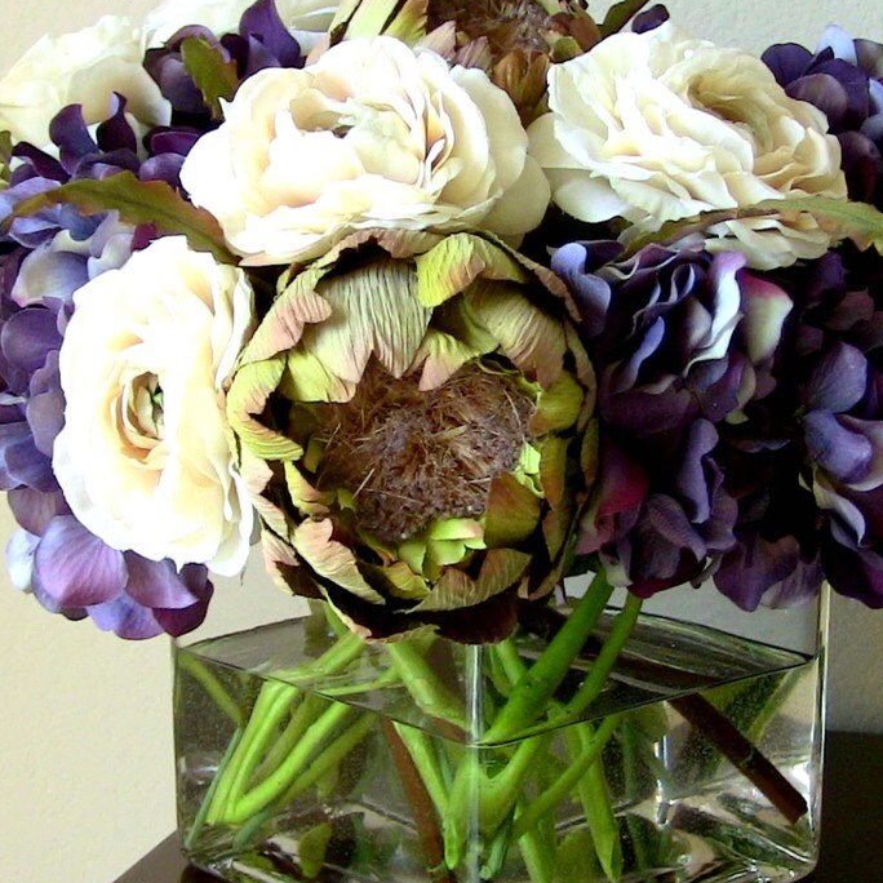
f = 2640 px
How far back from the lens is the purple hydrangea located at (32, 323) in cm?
77.4
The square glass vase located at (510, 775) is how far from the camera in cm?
82.6
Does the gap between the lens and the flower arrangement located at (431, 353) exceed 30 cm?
Yes
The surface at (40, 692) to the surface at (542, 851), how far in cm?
33.8
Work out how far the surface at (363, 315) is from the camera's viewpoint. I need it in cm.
72.0
